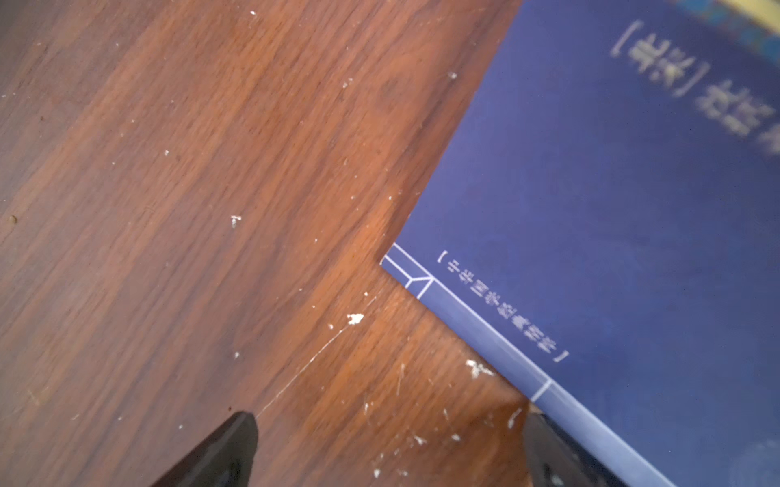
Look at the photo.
the dark blue cover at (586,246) relative to gripper (centimeters; use signs: + is right and down and forward):
(5.5, -5.6, 0.7)
